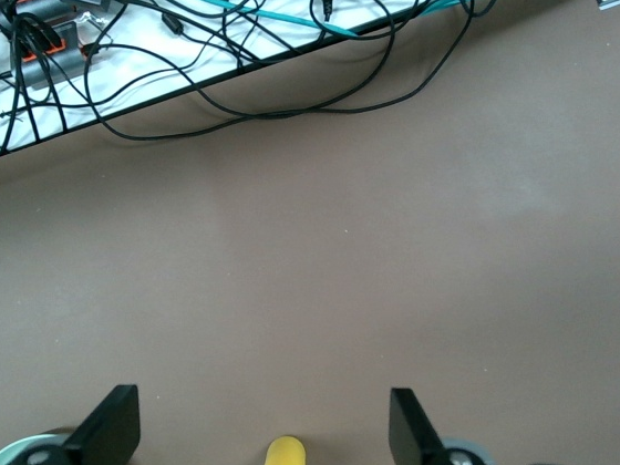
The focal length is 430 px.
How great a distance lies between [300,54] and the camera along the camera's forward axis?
57.8 centimetres

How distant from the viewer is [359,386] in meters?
0.54

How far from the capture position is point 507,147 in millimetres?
565

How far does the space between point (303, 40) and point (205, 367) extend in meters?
0.45

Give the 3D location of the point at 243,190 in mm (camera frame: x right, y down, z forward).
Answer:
(-88, -54, 557)

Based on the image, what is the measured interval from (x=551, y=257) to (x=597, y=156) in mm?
146

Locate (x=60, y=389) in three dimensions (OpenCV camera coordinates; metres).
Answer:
(-0.321, 0.202, 0.532)

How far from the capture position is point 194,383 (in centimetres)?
53.4

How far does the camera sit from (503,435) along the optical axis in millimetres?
532

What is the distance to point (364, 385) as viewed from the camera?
0.54 metres

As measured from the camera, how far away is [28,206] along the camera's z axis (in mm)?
553

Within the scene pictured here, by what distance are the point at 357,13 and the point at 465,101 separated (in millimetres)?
187

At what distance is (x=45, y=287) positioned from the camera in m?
0.54

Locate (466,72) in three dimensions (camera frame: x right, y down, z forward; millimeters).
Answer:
(207, -211, 575)

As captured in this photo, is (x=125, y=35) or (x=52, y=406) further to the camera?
(x=125, y=35)

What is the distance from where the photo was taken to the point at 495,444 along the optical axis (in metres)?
0.53

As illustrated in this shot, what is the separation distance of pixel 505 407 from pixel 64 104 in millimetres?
695

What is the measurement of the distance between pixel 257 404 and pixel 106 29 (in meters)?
0.54

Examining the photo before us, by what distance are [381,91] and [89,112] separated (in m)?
0.39
